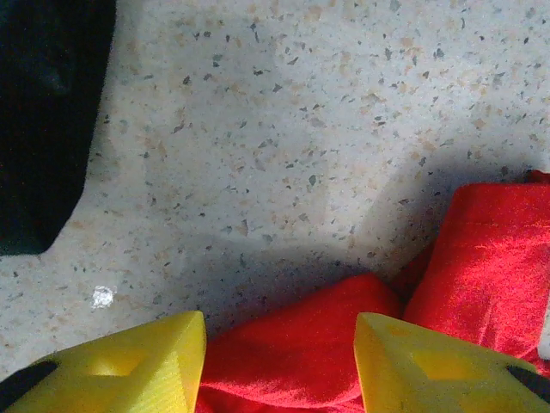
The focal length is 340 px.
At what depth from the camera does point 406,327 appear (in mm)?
79

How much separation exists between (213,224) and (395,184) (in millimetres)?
65

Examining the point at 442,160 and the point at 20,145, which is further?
the point at 442,160

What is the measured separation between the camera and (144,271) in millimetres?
118

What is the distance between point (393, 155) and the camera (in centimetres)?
11.4

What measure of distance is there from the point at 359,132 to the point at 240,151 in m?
0.040

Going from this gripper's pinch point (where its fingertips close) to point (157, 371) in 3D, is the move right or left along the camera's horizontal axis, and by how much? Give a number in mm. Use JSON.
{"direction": "left", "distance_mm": 23}

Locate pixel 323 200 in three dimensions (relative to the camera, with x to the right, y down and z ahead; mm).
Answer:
(17, -2, 117)

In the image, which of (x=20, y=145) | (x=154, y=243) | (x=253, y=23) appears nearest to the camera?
(x=20, y=145)

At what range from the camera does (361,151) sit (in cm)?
11.2

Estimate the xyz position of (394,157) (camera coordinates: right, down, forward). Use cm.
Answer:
(4.1, -1.7, 11.5)

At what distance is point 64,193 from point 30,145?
1.5 centimetres

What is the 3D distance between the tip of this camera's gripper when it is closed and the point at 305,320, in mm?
22

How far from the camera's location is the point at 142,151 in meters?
0.102

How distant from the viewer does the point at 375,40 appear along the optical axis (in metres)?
0.099

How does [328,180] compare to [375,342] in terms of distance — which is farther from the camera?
[328,180]

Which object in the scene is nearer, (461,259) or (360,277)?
(461,259)

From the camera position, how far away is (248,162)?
0.355 feet

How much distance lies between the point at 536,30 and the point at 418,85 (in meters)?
0.040

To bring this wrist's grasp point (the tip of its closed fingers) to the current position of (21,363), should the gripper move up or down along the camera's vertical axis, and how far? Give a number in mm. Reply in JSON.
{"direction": "down", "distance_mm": 25}

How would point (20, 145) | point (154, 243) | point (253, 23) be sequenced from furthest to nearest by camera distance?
point (154, 243)
point (253, 23)
point (20, 145)

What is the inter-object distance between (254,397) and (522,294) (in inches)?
4.12

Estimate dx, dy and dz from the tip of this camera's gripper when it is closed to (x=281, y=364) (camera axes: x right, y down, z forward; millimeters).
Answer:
(1, 16, 14)

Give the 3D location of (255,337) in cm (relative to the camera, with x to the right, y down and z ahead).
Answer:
(-0.6, 4.3, 10.8)

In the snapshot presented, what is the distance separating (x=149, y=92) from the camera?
0.316 ft

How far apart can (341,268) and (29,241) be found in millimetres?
99

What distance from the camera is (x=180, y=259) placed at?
0.118 metres
